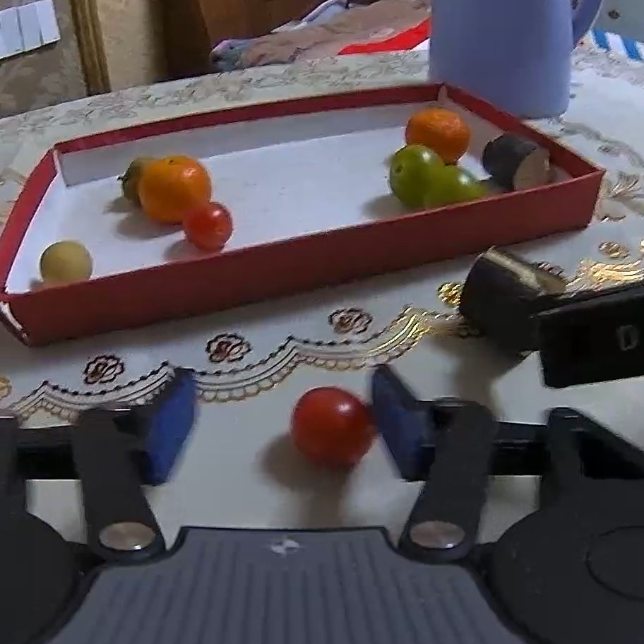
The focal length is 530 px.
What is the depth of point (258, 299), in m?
0.243
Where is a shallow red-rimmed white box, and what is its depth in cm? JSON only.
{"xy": [297, 171], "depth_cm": 36.4}
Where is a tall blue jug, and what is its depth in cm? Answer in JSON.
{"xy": [505, 34], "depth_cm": 42.6}
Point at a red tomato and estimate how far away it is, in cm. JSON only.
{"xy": [332, 429], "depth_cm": 15.7}
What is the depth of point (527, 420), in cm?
17.3
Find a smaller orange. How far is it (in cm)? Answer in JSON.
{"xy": [438, 129], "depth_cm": 34.2}
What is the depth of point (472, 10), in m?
0.432
